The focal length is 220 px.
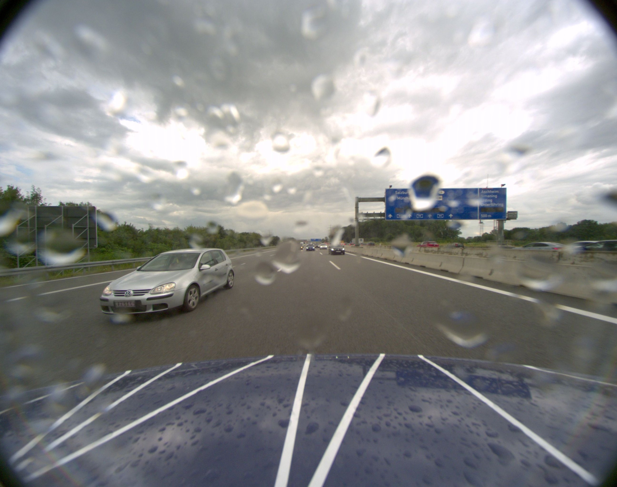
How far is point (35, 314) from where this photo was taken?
19.2 ft

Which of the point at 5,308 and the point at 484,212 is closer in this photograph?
the point at 5,308

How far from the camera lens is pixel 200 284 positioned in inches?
221

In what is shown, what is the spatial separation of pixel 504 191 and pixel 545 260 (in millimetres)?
38471

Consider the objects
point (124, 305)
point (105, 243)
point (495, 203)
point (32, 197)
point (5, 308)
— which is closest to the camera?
point (124, 305)

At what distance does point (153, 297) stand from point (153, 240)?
140ft

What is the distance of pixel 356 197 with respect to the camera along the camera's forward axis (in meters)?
40.3

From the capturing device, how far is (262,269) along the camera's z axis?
565 inches

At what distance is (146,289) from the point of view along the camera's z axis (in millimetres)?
4697

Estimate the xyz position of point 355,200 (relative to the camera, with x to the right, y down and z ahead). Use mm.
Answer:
(8662, -8461, 40737)

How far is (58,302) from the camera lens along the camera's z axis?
7017 millimetres

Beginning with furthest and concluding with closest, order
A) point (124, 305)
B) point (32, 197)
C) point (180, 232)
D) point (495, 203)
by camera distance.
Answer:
point (180, 232) > point (495, 203) > point (32, 197) > point (124, 305)

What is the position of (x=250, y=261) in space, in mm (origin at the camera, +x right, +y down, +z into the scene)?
(-5917, 1562, 21769)

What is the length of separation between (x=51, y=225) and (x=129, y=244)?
19203 millimetres

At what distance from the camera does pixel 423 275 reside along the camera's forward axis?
10.2 meters

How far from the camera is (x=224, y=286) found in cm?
719

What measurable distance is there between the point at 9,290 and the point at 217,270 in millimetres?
10743

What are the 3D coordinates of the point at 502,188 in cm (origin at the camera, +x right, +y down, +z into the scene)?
(3425, -1023, 3849)

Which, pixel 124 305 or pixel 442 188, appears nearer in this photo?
pixel 124 305

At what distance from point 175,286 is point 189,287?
1.02ft

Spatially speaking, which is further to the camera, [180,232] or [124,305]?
[180,232]

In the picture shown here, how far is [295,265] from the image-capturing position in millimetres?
16191

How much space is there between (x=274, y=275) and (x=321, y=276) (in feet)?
8.62
